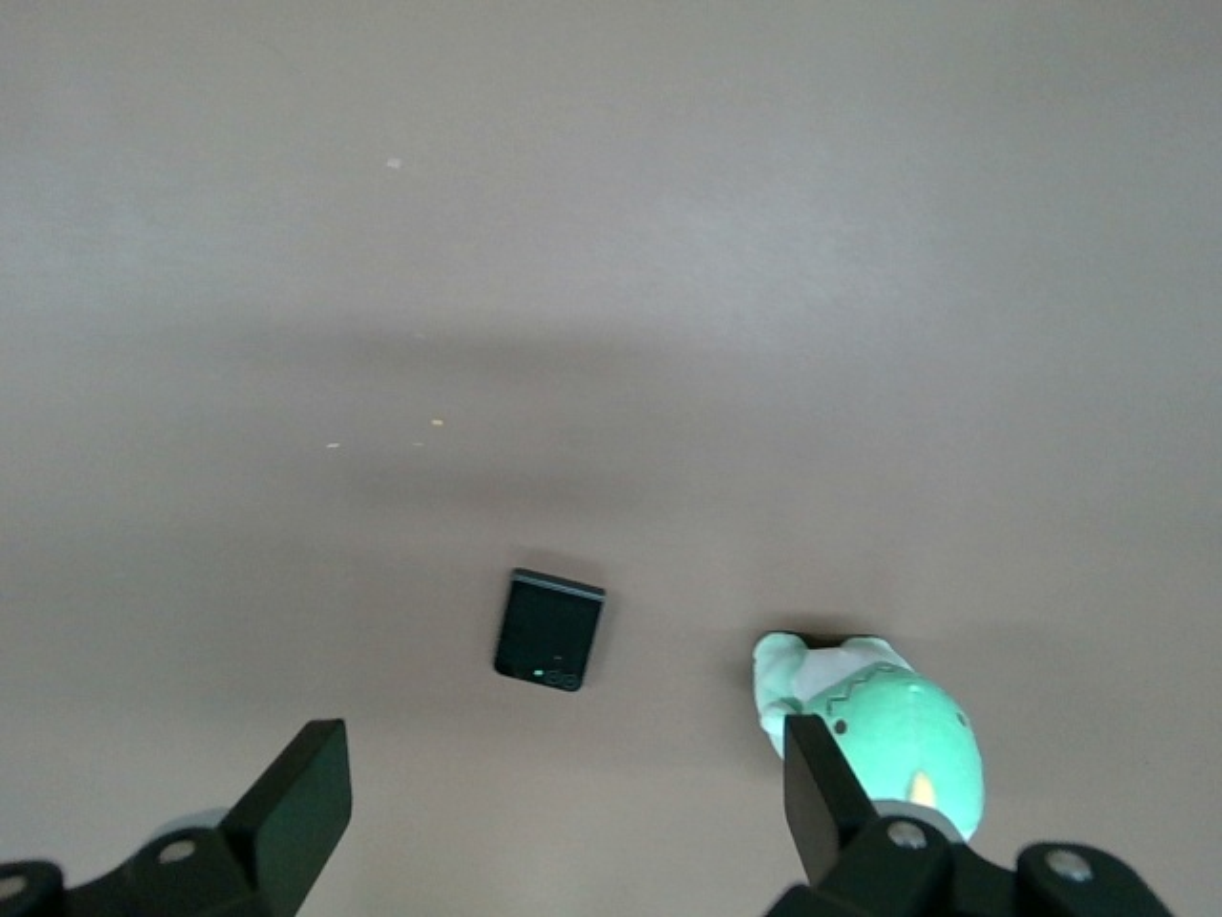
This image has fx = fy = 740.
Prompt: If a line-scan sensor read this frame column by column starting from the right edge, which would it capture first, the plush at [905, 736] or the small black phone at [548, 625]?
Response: the plush

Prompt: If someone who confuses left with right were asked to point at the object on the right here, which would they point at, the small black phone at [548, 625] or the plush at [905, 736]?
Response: the small black phone

